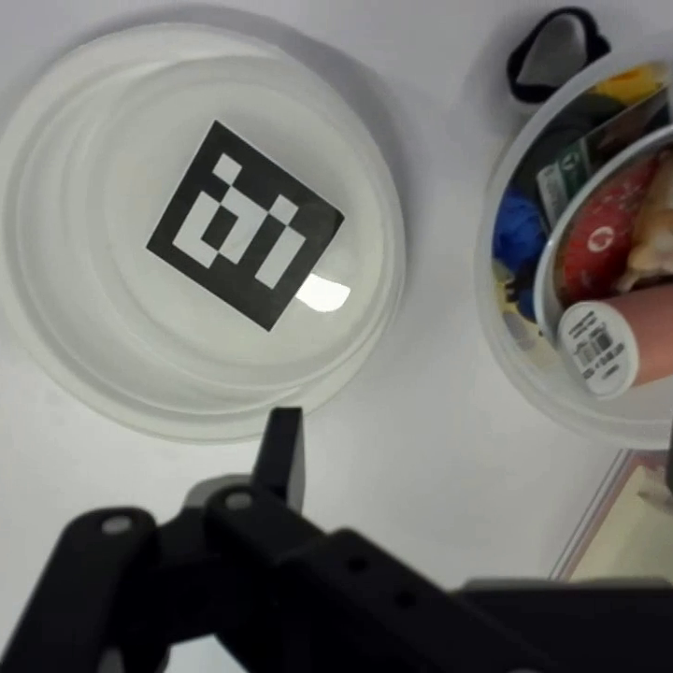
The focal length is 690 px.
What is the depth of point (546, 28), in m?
0.23
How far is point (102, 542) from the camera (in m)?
0.10
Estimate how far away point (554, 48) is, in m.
0.23
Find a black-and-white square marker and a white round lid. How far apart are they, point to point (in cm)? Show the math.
Black-and-white square marker: pixel (244, 223), depth: about 24.3 cm
White round lid: pixel (58, 279), depth: about 25.5 cm
Difference across the image: about 7.3 cm
Depth difference = 25.5 - 24.3 = 1.2 cm
Distance = sqrt(difference across the image^2 + depth difference^2) = sqrt(7.3^2 + 1.2^2) = 7.4 cm
